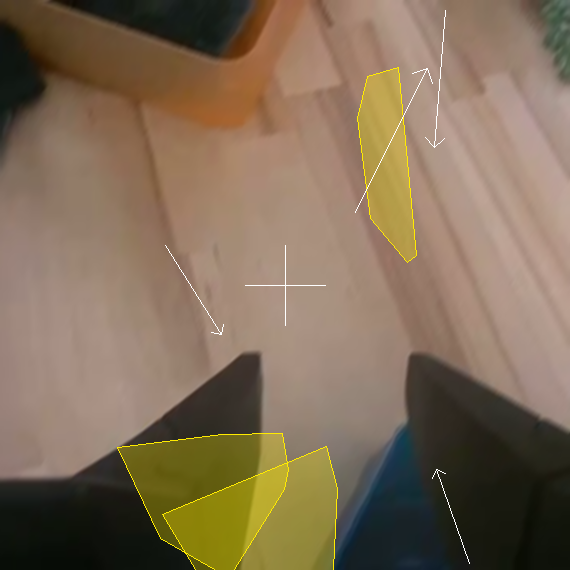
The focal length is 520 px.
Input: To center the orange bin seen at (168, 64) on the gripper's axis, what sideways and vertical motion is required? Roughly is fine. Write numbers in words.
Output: left eighty-one millimetres and up seventy-two millimetres
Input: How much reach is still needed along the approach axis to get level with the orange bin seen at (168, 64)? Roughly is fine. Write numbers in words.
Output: two hundred twenty-five millimetres
